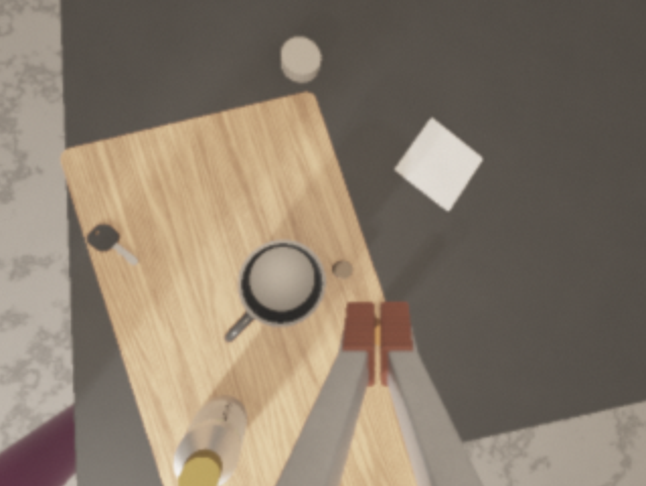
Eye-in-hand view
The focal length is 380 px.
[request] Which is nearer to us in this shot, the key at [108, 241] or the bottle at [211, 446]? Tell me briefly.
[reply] That's the bottle.
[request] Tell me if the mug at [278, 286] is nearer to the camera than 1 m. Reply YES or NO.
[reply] YES
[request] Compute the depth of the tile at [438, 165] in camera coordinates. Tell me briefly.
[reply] Close to 0.444 m.
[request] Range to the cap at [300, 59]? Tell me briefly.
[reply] Roughly 0.417 m from the viewpoint.
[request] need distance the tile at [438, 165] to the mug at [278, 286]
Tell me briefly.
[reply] It comes to 0.238 m.
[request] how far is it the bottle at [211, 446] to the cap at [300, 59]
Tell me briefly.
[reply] That's roughly 0.384 m.
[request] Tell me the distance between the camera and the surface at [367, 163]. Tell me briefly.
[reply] It's roughly 0.439 m from the lens.
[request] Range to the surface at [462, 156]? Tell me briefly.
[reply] It's 0.448 m away.
